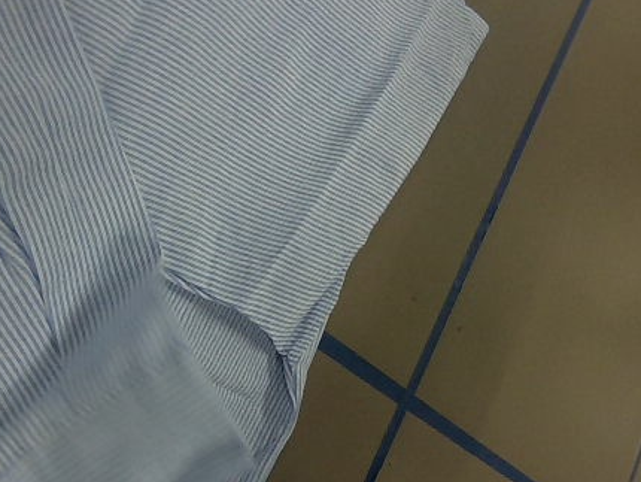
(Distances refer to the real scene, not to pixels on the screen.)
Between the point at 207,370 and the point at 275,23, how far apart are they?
0.514 feet

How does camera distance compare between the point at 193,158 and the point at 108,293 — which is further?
the point at 193,158

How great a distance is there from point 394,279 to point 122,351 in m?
0.174

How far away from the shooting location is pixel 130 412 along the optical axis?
0.890 ft

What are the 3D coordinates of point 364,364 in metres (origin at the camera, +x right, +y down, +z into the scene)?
(0.024, 0.069, 0.386)

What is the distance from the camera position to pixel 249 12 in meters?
0.294

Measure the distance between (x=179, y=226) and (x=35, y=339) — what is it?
0.071 meters

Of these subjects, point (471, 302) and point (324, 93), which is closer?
point (324, 93)

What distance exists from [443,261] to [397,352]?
64 millimetres

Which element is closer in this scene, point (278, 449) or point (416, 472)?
point (278, 449)

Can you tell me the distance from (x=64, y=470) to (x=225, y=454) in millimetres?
79

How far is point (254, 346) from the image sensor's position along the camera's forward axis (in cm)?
32.5

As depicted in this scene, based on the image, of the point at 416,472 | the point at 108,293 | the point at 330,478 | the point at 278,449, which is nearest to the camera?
the point at 108,293

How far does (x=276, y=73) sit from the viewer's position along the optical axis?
0.308 m

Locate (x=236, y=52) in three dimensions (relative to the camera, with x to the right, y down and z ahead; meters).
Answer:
(-0.036, -0.079, 0.292)

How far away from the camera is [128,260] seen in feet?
0.870

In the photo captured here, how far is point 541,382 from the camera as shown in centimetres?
53.7

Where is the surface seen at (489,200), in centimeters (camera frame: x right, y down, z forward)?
(10.8, -2.6, 45.2)

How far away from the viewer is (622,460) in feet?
2.225

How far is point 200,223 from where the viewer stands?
0.288 m

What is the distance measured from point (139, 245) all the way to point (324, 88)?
12.3 cm

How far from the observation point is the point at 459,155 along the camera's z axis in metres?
0.423

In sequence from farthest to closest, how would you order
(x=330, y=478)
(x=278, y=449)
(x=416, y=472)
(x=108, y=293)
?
(x=416, y=472)
(x=330, y=478)
(x=278, y=449)
(x=108, y=293)
